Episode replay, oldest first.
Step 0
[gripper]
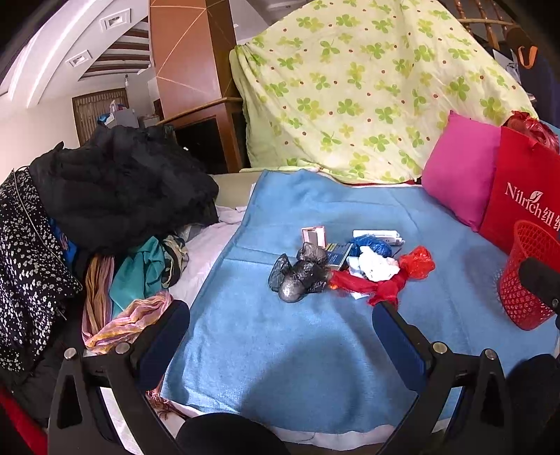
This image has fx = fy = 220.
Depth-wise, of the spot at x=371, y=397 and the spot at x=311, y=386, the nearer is the spot at x=371, y=397.
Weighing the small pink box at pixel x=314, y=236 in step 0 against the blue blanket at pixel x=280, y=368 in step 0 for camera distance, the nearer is the blue blanket.
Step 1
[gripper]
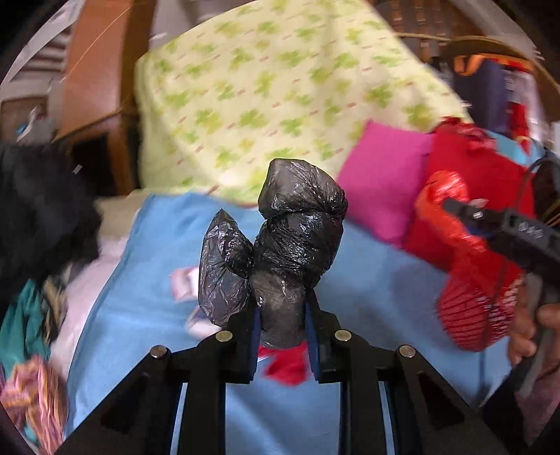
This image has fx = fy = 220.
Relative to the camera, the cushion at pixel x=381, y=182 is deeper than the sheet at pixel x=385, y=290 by 5.8 inches.
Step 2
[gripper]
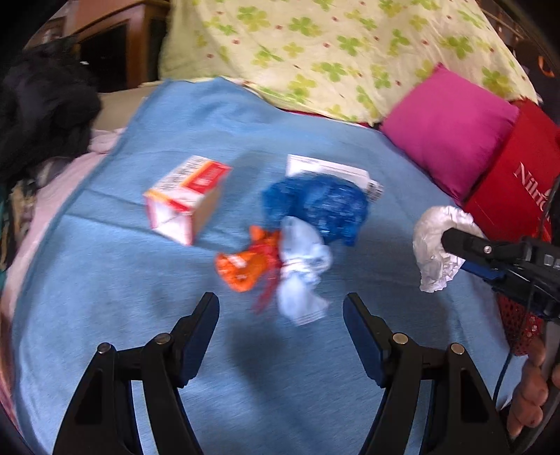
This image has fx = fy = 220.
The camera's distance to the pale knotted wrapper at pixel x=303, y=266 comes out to 6.2 inches.
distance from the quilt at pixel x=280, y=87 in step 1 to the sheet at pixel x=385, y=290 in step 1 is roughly 36.9 inches
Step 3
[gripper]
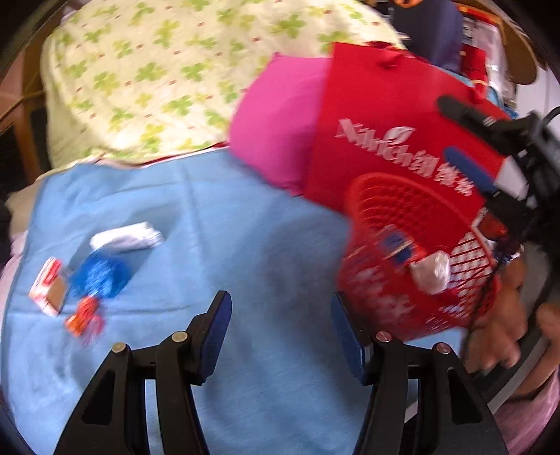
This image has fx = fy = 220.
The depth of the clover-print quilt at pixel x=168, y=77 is 23.1 inches.
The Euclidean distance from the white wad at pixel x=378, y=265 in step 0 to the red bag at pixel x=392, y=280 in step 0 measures 1.5 inches.
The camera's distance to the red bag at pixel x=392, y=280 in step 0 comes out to 13.0 inches.
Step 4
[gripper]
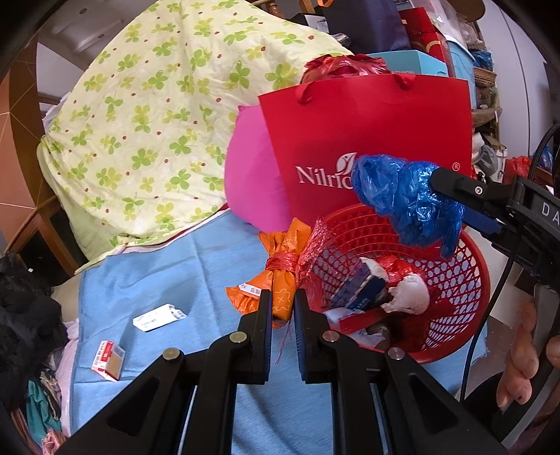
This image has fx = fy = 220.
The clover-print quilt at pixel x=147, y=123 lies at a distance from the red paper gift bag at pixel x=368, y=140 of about 37.4 inches.
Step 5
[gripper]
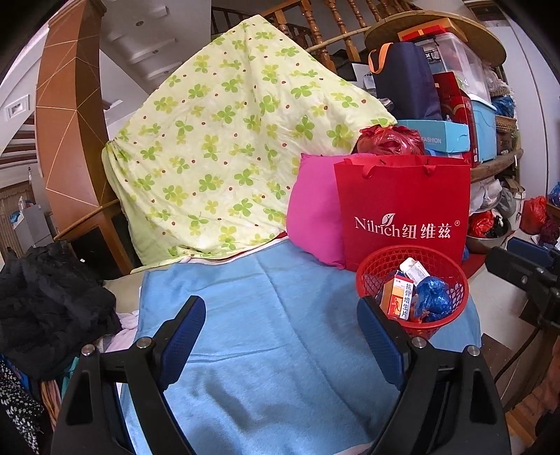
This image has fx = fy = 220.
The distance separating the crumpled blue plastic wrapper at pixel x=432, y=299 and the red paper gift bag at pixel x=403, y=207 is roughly 8.0 inches.
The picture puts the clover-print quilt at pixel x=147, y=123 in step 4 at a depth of 28.6 inches.
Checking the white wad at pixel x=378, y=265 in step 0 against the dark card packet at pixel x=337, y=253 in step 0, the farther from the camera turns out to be the dark card packet.
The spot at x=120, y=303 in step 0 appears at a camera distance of 13.6 inches.
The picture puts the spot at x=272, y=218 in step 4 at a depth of 19.5 inches.
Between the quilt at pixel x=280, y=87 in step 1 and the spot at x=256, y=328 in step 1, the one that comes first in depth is the spot at x=256, y=328 in step 1.
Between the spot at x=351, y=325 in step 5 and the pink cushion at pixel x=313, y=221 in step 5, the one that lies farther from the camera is the pink cushion at pixel x=313, y=221 in step 5.
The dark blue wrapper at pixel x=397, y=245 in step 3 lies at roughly 9.0 inches from the camera.
